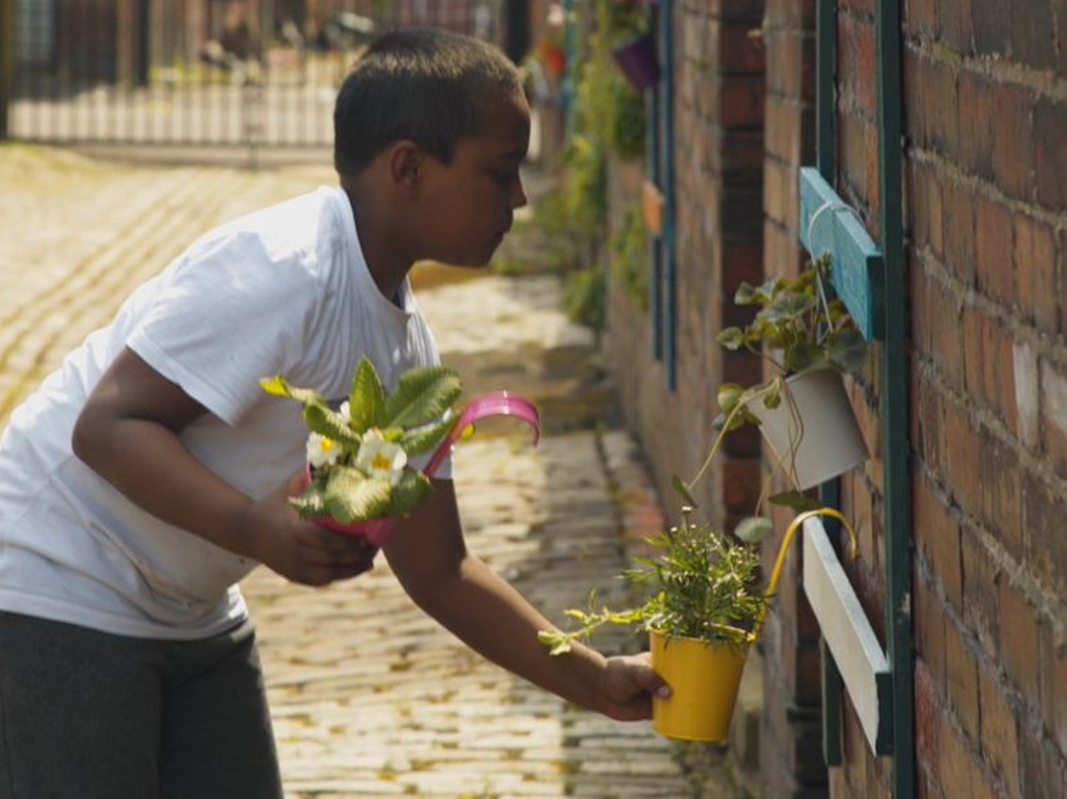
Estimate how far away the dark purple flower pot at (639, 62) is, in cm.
668.0
